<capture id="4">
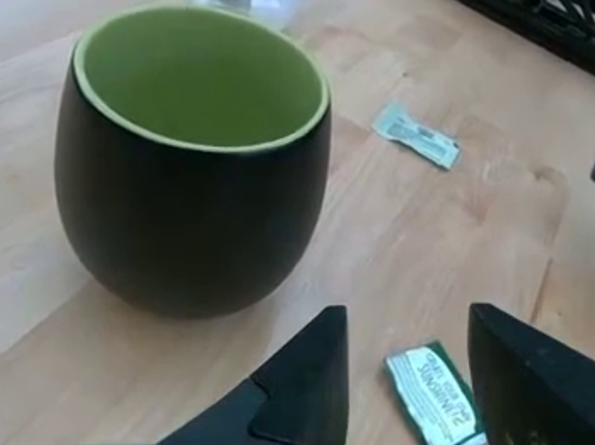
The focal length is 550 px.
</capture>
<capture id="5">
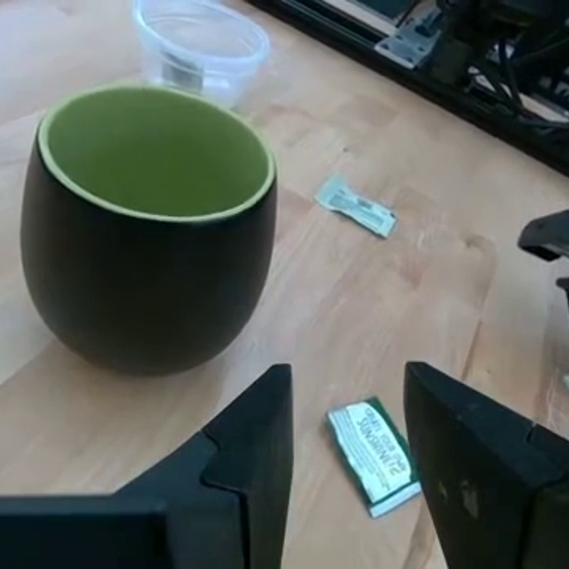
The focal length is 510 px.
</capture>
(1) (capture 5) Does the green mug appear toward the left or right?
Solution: left
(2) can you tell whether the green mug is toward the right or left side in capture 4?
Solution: left
